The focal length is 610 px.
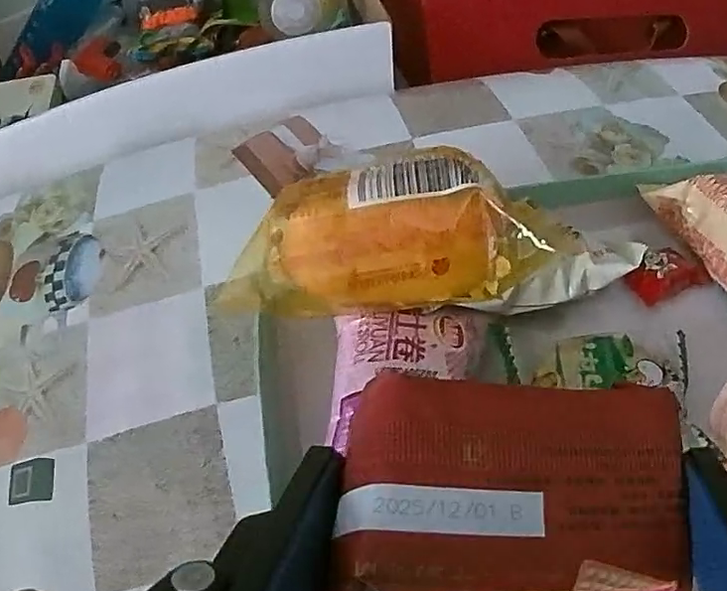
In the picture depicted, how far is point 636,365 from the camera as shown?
19.2 cm

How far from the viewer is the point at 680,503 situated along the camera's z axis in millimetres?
93

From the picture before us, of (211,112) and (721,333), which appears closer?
(721,333)

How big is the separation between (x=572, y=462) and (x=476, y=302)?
114 mm

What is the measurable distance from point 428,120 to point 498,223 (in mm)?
172

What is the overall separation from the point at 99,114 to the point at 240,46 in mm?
169

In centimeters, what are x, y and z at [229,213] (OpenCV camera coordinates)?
(-6.9, -4.1, 30.6)

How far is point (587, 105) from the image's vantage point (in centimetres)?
33.7

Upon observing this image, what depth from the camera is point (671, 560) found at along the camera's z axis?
8.8cm

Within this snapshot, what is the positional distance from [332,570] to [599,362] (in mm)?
132

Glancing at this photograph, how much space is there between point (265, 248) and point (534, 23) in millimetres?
340

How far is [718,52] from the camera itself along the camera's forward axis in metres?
0.46

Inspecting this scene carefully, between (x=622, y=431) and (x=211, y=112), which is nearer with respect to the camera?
(x=622, y=431)

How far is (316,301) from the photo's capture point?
0.20 m

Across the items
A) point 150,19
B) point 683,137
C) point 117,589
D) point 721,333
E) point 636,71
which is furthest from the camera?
point 150,19

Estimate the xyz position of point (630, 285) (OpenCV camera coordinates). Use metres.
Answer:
(0.111, -0.004, 0.238)

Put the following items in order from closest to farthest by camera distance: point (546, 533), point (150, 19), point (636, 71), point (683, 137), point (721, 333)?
point (546, 533) < point (721, 333) < point (683, 137) < point (636, 71) < point (150, 19)

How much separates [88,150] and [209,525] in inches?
10.75

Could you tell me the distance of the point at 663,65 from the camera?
370mm

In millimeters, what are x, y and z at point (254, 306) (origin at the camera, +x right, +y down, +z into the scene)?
(-37, 4, 204)

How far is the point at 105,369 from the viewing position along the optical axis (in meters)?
0.25

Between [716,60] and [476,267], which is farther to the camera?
[716,60]

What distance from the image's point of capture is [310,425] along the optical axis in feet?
0.72
